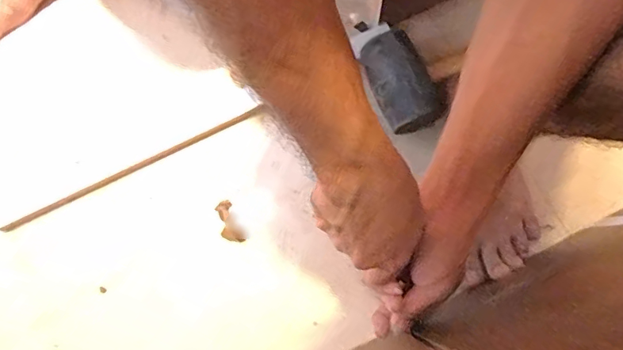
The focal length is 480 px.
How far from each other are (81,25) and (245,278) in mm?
469

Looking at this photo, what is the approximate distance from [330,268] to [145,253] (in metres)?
0.224

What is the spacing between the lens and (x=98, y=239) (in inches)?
23.27

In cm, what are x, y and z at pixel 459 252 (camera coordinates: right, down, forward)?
(12.4, 6.5, 40.7)

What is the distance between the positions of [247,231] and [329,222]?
0.234 meters

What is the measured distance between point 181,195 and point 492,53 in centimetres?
40.5

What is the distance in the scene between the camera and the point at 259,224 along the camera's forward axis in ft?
1.936

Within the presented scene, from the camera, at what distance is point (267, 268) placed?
57.8 centimetres

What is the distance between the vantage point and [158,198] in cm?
59.5

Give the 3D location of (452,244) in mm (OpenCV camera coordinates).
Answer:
(117, 58, 405)

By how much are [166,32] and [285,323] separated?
15.82 inches

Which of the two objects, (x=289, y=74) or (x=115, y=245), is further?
(x=115, y=245)

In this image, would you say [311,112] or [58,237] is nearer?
[311,112]

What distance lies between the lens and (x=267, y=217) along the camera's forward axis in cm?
59.2

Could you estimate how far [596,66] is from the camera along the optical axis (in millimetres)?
302

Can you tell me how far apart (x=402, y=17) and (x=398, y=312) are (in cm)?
40.1

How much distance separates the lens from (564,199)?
58.1 cm

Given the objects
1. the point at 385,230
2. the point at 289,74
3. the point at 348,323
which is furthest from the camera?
the point at 348,323

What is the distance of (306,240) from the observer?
582 mm

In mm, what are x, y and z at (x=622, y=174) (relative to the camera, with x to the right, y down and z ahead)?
(376, 0, 585)

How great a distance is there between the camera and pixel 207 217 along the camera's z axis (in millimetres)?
591

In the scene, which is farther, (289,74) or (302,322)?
(302,322)

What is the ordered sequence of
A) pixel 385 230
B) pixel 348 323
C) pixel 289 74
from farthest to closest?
1. pixel 348 323
2. pixel 385 230
3. pixel 289 74
